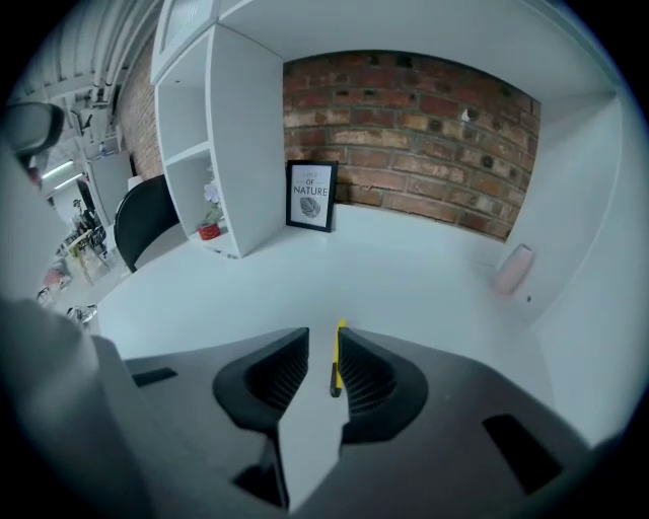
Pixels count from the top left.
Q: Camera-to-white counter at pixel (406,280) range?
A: About 0.29 meters.
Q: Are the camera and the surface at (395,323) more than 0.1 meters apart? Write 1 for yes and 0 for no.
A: 1
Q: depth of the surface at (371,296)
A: Approximately 0.26 meters.
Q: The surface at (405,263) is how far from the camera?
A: Around 0.34 meters.
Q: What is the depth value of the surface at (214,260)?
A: 0.33 meters from the camera.
